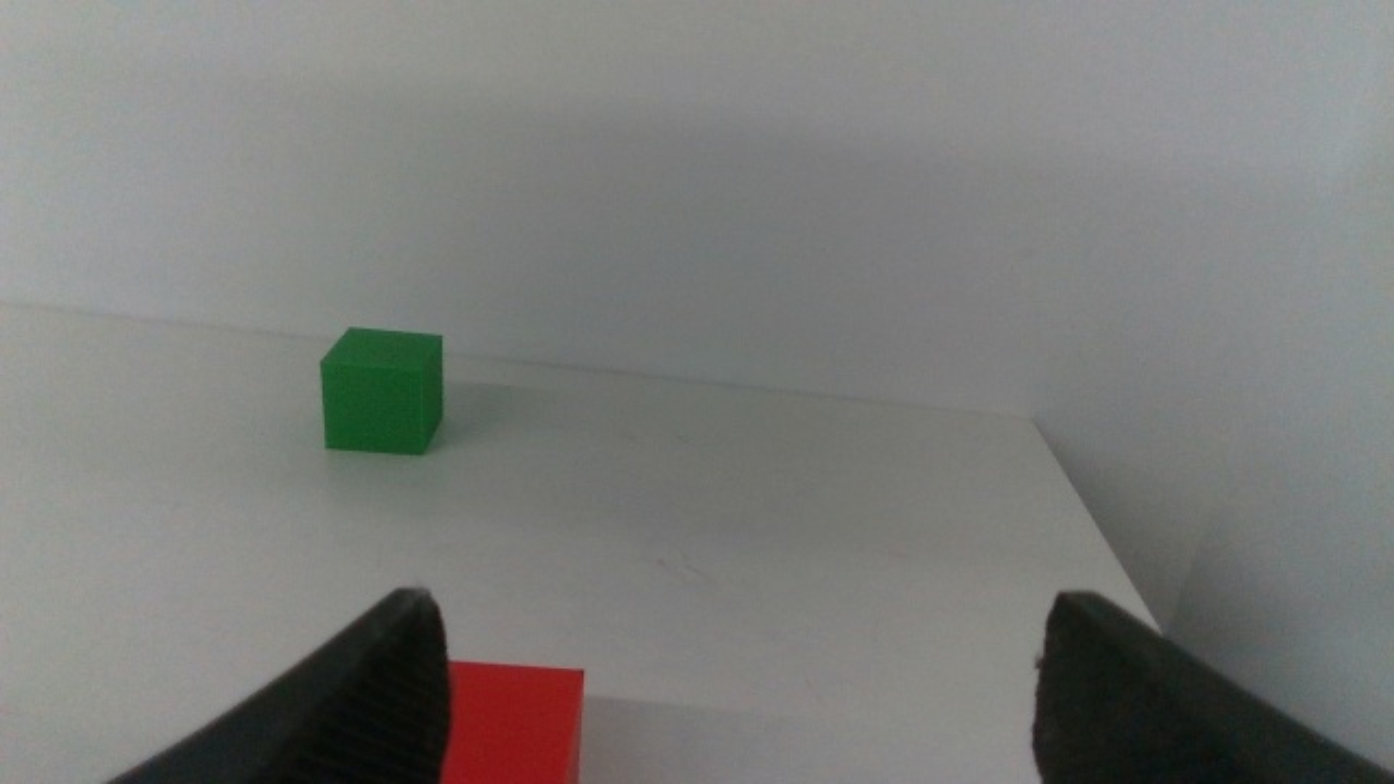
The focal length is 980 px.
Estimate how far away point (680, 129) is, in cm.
60.4
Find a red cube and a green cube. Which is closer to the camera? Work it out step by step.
Red cube: pixel (517, 721), depth ~ 28.6 cm
Green cube: pixel (384, 390), depth ~ 51.8 cm
Comparison: 28.6 < 51.8
Closer: red cube
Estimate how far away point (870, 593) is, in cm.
45.7
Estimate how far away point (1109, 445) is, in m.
0.69
